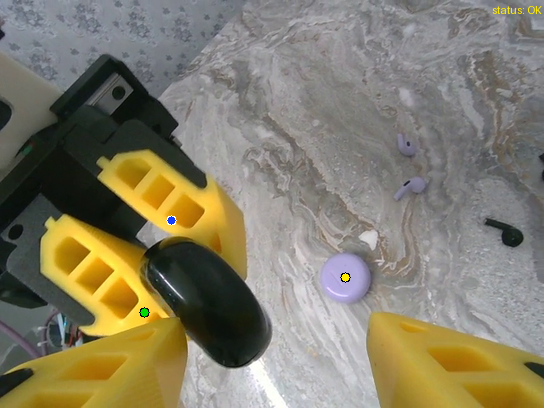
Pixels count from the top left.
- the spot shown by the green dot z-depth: 11.0 cm
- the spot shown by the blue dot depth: 11.7 cm
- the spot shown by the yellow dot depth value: 31.8 cm
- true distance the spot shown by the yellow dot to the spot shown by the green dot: 23.9 cm
